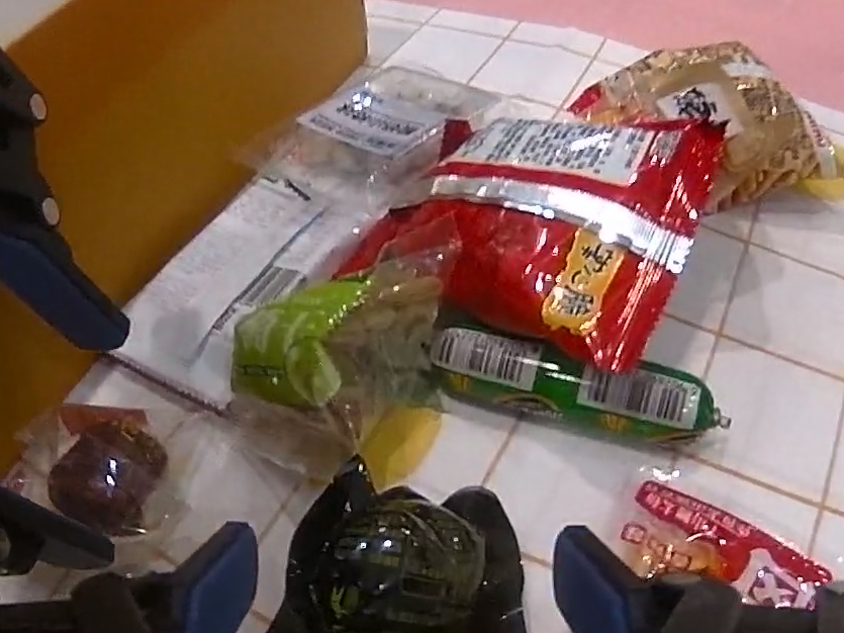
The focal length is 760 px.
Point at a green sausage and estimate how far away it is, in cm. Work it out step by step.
Position in the image: (571, 387)
Edge pixels: (428, 355), (723, 417)
Apparent span = √((723 - 428)² + (417 - 355)²) = 301 px
Physical span ≈ 8.7 cm
Distance = focal length · physical span / apparent span = 760 · 8.7 / 301 = 22.0 cm
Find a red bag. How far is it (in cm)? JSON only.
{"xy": [551, 225], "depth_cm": 20.6}
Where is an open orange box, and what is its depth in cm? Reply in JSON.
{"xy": [177, 84], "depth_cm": 24.6}
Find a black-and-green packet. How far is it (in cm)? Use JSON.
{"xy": [399, 590], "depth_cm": 16.5}
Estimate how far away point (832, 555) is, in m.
0.187
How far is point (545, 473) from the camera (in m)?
0.215
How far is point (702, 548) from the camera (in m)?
0.187
